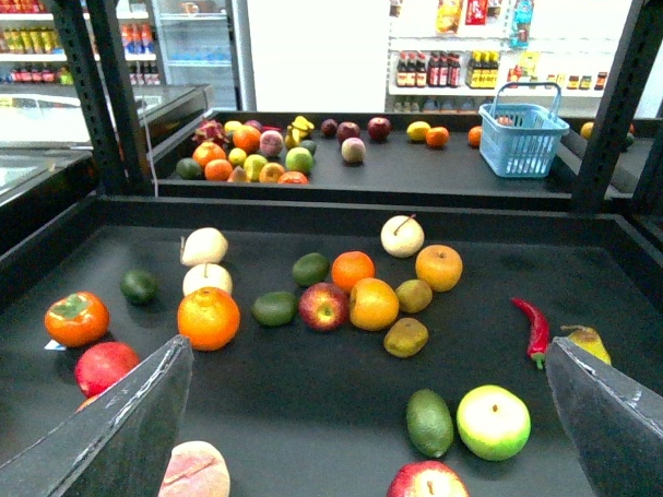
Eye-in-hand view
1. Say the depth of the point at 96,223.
104.7 centimeters or so.
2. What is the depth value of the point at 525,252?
I'd say 95.6 centimeters.
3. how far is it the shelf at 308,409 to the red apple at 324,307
I get 17.0 centimeters.
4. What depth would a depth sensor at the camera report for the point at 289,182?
I'd say 122.4 centimeters.
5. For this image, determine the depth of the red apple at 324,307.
Estimated at 70.8 centimeters.
